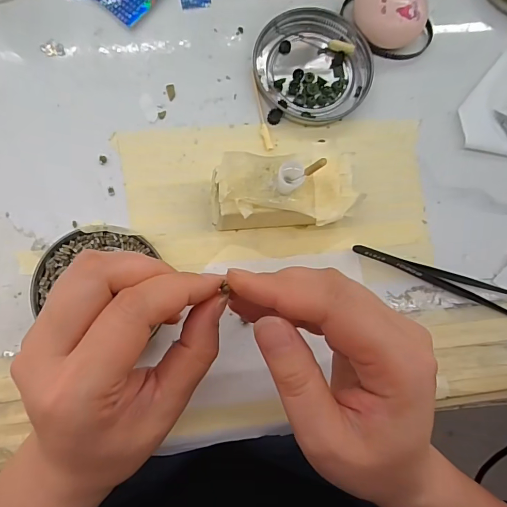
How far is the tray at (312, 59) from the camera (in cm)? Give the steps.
Endpoints: (252, 66), (373, 66)
True span ≈ 8.2 cm
Span in pixels = 373 - 252 = 121 px
Focal length ≈ 390 px
Distance from the camera = focal length * true span / span in pixels = 390 * 8.2 / 121 = 26.4 cm
